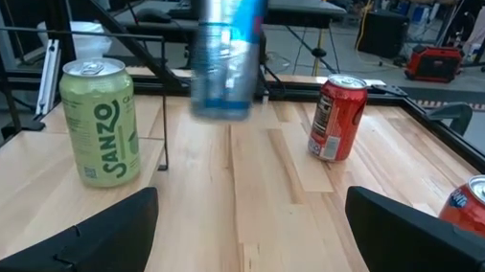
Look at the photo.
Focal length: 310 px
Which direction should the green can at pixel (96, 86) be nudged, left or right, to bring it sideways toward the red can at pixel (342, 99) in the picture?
right
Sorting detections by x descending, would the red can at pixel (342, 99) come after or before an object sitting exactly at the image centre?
before
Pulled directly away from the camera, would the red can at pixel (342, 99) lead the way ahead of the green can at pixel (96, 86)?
yes
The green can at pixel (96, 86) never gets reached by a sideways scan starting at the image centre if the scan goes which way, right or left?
right
